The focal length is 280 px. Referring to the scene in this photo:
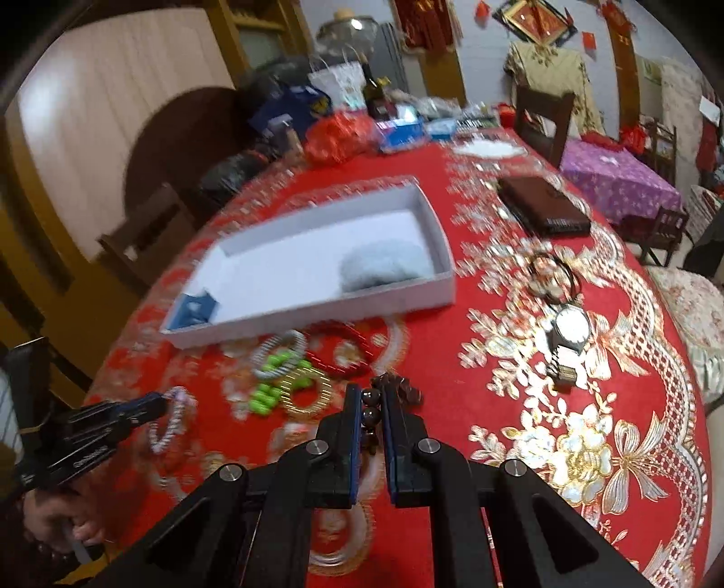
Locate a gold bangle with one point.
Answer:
[308, 394]

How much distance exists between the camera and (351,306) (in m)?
0.241

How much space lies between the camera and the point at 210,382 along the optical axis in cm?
25.2

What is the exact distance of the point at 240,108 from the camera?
3.530ft

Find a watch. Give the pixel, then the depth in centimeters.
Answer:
(570, 335), 17.2 centimeters

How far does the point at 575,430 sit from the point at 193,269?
1.965 ft

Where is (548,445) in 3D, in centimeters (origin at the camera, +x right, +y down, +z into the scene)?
(11.9, 8.0, 13.9)

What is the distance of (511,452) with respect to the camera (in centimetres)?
14.6

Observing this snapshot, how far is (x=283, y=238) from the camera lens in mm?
415

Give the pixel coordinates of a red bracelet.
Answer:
(344, 348)

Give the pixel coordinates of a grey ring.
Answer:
(278, 353)

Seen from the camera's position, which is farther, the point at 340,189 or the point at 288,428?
the point at 340,189

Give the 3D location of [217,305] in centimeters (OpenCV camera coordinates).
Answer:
(-19.7, -2.1, 33.8)

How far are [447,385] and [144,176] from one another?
1.254m

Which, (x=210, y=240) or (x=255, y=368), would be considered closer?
(x=255, y=368)

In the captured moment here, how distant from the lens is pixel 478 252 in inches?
11.04

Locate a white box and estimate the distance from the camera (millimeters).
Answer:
(317, 312), 247 millimeters

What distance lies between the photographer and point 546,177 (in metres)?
0.379

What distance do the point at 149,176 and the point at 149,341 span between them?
92.2 cm

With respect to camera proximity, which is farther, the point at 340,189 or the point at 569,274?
the point at 340,189

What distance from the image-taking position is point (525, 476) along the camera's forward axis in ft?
0.197

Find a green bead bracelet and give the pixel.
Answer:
(265, 396)

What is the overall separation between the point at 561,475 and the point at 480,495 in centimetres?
11.9
